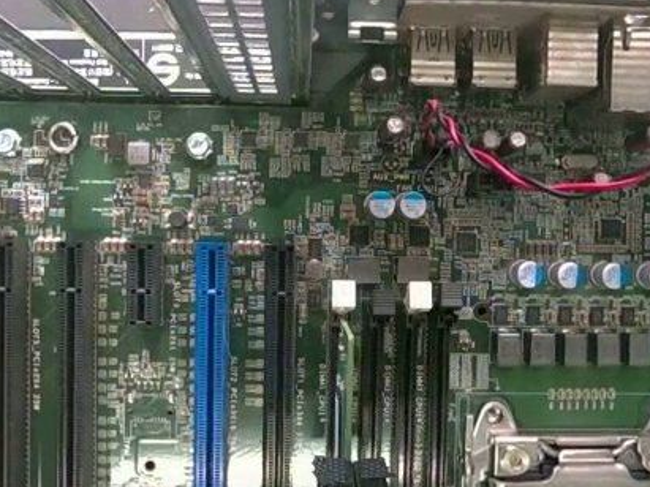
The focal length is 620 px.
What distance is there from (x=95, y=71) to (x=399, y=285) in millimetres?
106

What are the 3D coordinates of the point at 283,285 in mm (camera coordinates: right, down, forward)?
(-12, 13, 189)

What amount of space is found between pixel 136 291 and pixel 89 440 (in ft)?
0.162

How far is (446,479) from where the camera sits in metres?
0.195

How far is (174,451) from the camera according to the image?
193 mm

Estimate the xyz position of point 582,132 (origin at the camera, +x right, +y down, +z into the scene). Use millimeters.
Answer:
(82, -36, 198)

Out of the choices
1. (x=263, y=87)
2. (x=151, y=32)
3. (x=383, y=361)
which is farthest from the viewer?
(x=383, y=361)

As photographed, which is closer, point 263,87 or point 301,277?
point 263,87

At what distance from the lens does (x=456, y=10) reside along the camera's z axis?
164mm

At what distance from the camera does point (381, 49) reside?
185mm

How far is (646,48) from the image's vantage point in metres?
0.169

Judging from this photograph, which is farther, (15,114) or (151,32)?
(15,114)

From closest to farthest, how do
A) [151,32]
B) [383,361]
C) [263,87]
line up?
[151,32]
[263,87]
[383,361]

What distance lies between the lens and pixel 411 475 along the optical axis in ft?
0.640

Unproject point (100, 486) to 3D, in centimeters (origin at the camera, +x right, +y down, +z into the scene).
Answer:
(-7.0, 7.6, 19.3)

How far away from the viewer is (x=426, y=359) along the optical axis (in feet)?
0.636

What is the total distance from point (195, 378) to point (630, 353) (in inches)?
5.29

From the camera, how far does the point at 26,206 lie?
0.191 meters

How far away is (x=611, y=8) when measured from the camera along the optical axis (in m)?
0.162

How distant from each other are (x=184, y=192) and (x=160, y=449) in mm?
81

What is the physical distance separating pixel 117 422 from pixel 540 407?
0.437 ft

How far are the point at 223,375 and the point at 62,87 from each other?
0.097 m

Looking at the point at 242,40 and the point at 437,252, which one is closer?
the point at 242,40
